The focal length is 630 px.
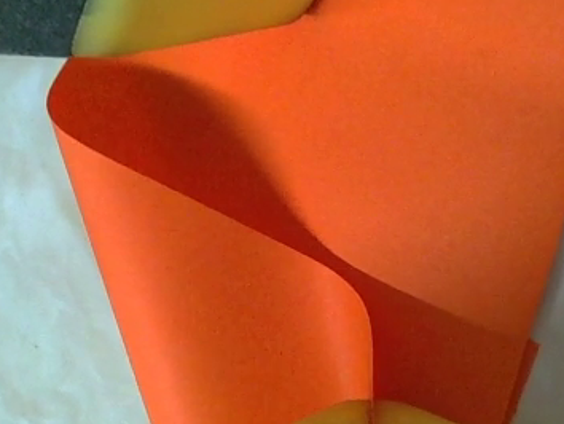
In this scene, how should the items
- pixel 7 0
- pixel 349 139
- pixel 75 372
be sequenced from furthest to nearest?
1. pixel 75 372
2. pixel 349 139
3. pixel 7 0

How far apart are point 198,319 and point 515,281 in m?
0.05

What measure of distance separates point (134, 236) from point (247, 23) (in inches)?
1.75

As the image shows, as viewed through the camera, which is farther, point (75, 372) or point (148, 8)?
point (75, 372)

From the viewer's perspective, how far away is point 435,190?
0.09 m

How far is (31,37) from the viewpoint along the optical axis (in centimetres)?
7.8

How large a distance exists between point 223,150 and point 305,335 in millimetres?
34

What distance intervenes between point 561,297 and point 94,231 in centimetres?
8.4

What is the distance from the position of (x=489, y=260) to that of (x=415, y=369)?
0.063 feet

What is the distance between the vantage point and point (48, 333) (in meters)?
0.15

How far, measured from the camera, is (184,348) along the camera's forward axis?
11.0cm

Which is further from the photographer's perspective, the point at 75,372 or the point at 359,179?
the point at 75,372

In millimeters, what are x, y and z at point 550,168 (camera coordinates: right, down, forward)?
(35, -6, 79)

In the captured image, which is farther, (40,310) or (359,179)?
(40,310)

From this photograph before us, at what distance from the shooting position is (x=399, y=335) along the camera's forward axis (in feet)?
0.30

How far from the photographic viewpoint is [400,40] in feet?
0.30

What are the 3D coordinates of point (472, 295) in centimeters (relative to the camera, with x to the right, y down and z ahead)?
(2.7, 1.2, 8.5)

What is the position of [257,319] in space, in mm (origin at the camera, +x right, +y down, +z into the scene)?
(-4, 17, 104)

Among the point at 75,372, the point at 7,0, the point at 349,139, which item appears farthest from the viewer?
the point at 75,372

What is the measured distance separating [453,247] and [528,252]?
0.034ft

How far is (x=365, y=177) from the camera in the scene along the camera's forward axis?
0.309 ft

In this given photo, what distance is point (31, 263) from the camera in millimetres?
151

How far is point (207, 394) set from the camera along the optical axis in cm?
10.8
